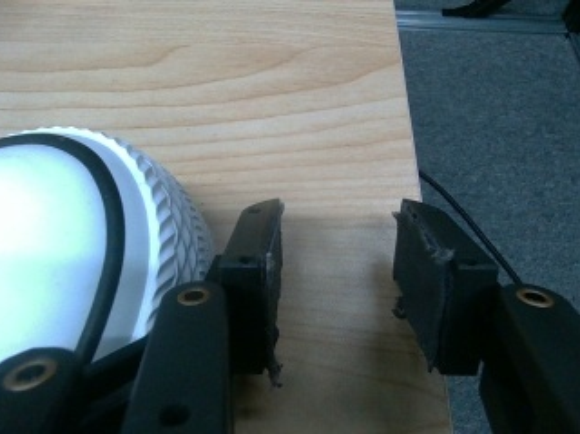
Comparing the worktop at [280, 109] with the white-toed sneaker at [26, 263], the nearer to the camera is the white-toed sneaker.
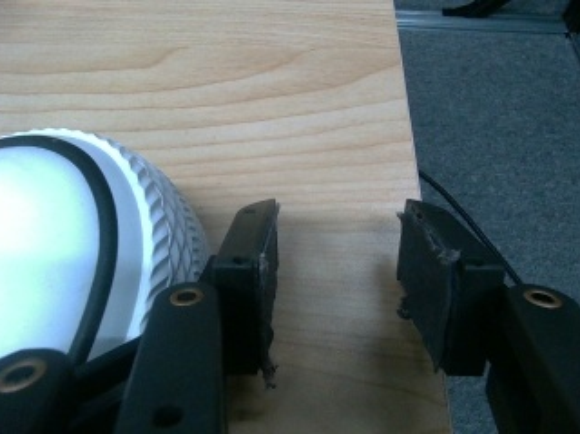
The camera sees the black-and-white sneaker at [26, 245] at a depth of 73 mm.
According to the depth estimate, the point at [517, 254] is 750 mm from the camera.
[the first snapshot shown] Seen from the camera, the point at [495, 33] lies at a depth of 1092 mm.
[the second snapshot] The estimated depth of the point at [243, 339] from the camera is 75 mm.
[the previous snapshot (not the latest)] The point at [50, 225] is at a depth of 75 mm.
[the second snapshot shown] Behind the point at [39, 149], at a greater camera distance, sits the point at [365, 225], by 39 mm.
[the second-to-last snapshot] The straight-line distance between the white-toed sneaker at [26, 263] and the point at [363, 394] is 80 mm.
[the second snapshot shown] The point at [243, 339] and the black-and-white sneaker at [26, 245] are 44 mm apart.
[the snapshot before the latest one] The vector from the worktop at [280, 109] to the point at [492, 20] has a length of 1257 mm.
